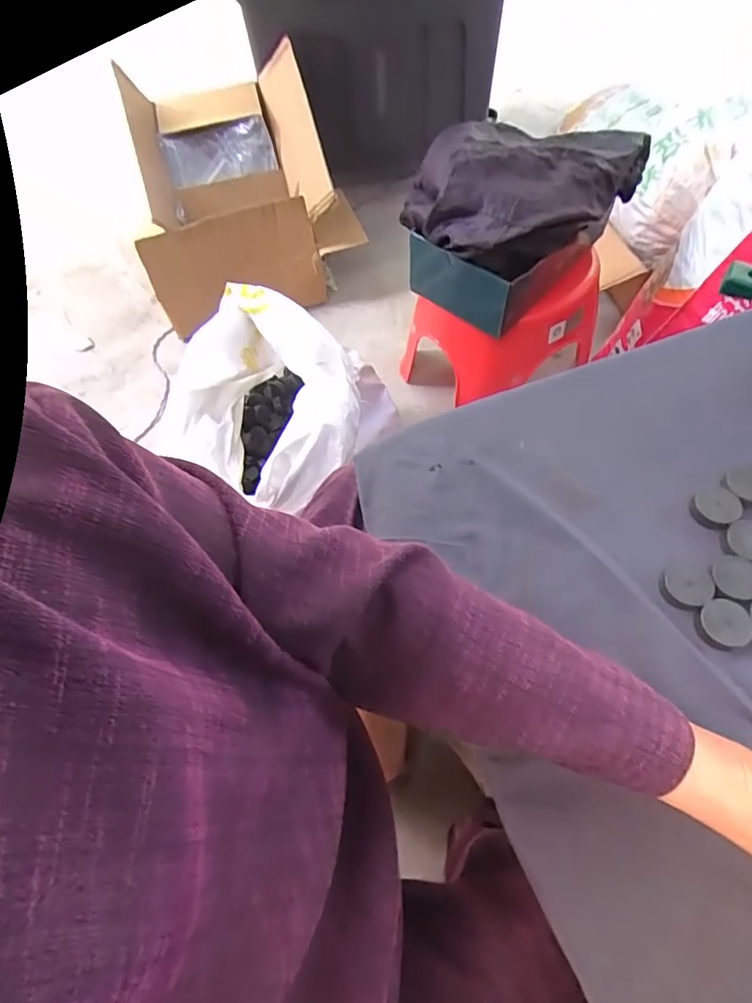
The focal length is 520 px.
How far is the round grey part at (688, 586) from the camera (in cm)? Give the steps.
Endpoints: (661, 586), (714, 586)
True size ~ 3.9 cm
Apparent size = 714 - 661 = 53 px
Depth = focal length * true size / apparent size = 520 * 3.9 / 53 = 38.3 cm
